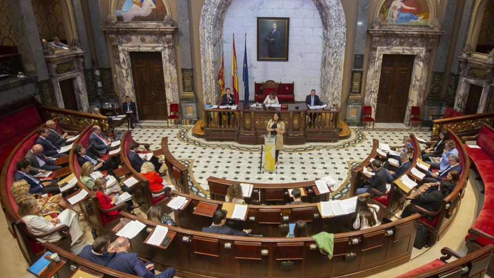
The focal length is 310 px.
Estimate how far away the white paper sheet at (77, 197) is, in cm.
563.3
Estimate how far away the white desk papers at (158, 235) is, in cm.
452.3
